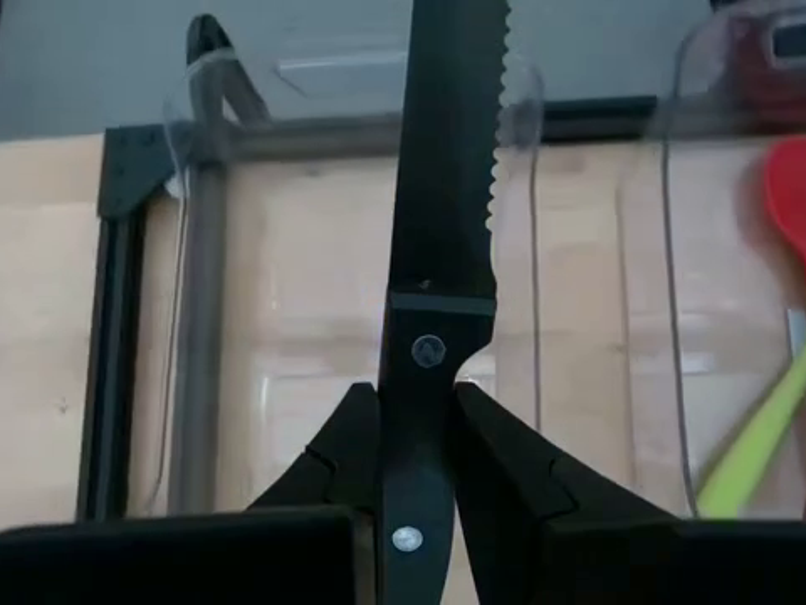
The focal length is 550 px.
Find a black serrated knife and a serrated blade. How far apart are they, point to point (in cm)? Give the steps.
Black serrated knife: at (440, 283), depth: about 9.5 cm
Serrated blade: at (440, 237), depth: about 9.5 cm
Offset across the image: about 0.8 cm
Depth offset = 9.5 - 9.5 = 0.0 cm
Distance = sqrt(offset across the image^2 + depth offset^2) = sqrt(0.8^2 + 0.0^2) = 0.8 cm
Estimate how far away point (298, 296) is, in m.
0.331
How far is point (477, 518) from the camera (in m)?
0.078
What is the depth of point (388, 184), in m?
0.330
